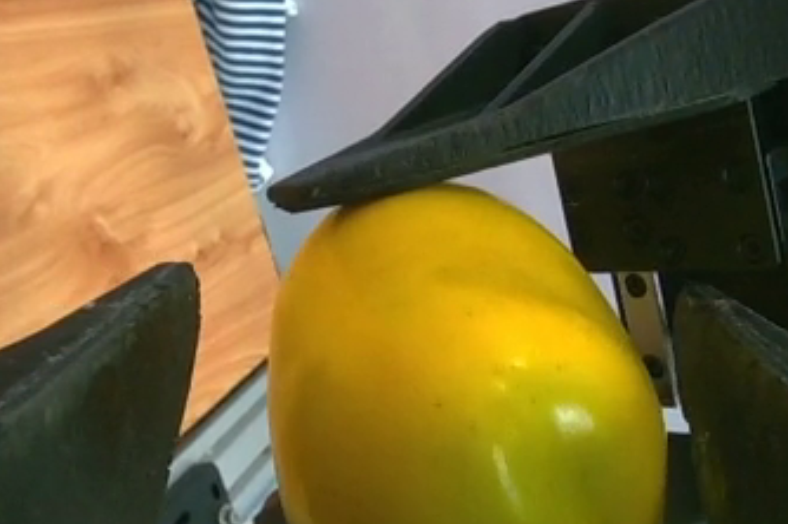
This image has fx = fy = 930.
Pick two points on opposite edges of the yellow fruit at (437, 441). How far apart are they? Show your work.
Physical size ≈ 5.0 cm
Opposite edges: (277, 473), (656, 398)
Apparent size = √((656 − 277)² + (473 − 398)²) = 386 px
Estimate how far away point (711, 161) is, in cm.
18.3
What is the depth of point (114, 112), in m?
0.52
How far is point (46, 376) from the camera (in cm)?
9.8
